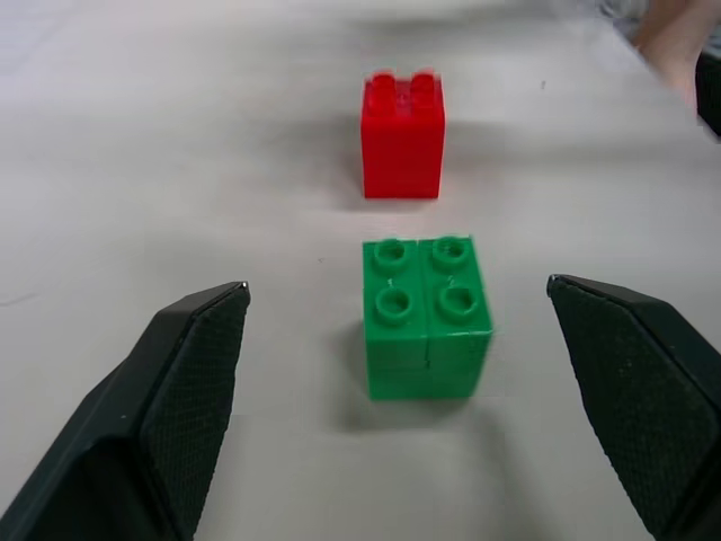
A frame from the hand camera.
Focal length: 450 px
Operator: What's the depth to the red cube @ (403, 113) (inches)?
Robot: 6.6 inches
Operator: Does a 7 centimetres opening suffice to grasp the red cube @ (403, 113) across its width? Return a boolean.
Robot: True
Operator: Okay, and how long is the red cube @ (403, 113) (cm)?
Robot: 4.8 centimetres
